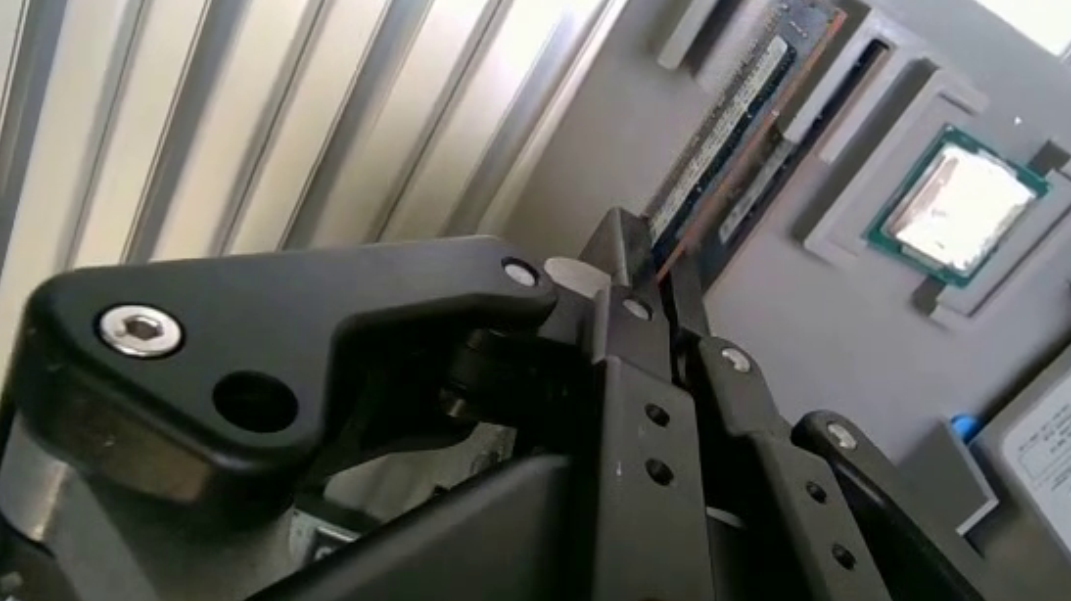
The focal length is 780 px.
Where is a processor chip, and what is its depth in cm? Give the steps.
Position in the image: (962, 200)
Edges: (918, 266), (997, 154)
Size in pixels = √((997 - 918)² + (266 - 154)²) = 137 px
True size ≈ 3.6 cm
Distance from the camera = focal length · true size / size in pixels = 780 · 3.6 / 137 = 20.5 cm
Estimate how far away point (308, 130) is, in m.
0.217
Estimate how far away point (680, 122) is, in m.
0.208
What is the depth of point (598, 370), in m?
0.098
